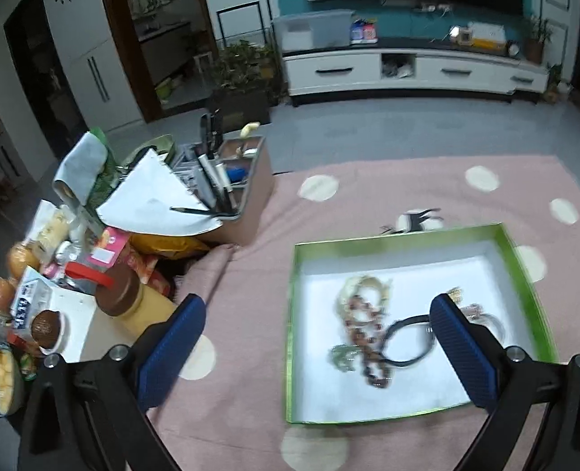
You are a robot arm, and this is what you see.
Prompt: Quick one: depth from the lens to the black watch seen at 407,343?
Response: 28.9 cm

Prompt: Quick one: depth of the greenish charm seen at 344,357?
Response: 29.2 cm

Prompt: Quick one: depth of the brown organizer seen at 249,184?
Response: 41.9 cm

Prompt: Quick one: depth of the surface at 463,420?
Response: 20.9 cm

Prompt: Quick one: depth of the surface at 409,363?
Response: 26.3 cm

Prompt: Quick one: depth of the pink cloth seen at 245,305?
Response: 37.0 cm

